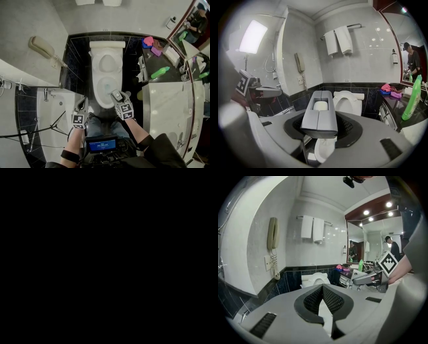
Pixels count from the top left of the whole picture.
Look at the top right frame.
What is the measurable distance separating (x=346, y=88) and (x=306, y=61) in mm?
650

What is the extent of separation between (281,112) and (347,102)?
1.194 metres

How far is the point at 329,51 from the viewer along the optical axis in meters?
0.559

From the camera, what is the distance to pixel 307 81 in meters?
0.602

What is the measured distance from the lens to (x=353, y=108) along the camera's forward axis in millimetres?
403

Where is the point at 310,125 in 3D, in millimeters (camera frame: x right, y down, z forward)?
(-16, 50, 48)

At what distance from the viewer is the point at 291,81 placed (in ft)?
1.442

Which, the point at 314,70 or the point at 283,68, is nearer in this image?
the point at 283,68

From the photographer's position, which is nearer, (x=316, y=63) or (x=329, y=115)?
(x=329, y=115)

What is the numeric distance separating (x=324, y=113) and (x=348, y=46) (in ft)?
2.019

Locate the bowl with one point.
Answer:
(323, 149)

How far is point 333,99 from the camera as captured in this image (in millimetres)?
545

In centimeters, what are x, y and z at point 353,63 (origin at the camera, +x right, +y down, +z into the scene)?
(37.2, -25.1, 52.4)

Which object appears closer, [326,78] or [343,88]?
[343,88]

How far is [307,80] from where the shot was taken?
0.609 m

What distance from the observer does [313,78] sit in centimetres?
68.3

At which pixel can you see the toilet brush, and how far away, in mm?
(320,106), 80 mm

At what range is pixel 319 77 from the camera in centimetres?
78.8

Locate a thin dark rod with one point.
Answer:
(303, 154)

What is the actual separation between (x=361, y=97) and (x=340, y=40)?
28.29 inches
